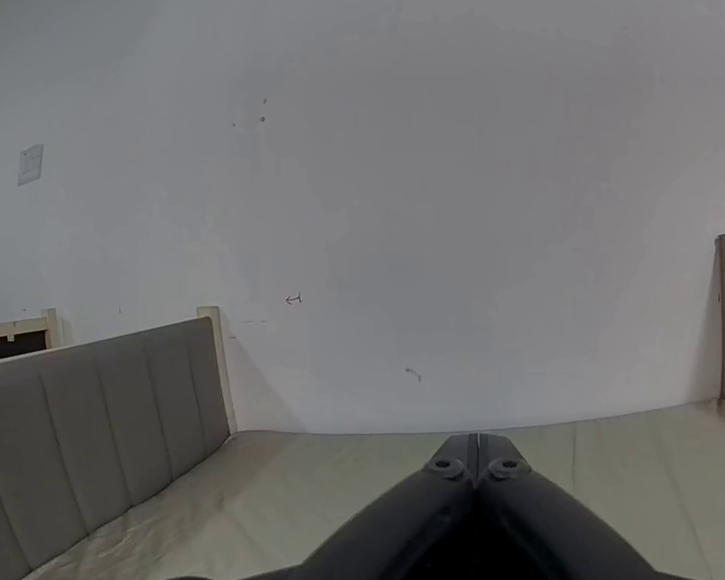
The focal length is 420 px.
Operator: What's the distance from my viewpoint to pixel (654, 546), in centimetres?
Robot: 46.6 centimetres
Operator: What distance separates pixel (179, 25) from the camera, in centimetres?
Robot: 129.7 centimetres
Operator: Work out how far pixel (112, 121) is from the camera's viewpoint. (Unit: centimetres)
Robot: 139.0 centimetres
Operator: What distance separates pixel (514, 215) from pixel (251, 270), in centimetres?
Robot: 77.9 centimetres
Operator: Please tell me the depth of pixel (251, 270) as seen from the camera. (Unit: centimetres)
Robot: 126.3 centimetres
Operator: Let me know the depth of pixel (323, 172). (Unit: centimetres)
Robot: 118.4 centimetres
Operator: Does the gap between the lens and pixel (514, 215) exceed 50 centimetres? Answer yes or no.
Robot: yes
